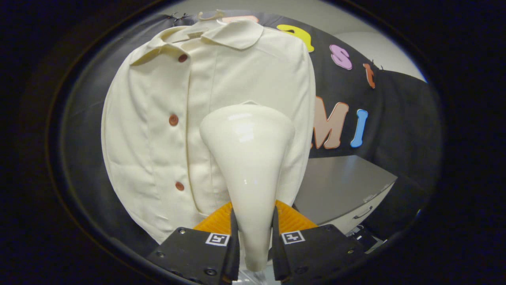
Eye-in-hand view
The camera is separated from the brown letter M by 588 mm.
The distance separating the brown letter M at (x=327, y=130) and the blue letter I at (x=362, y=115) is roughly 374 mm.
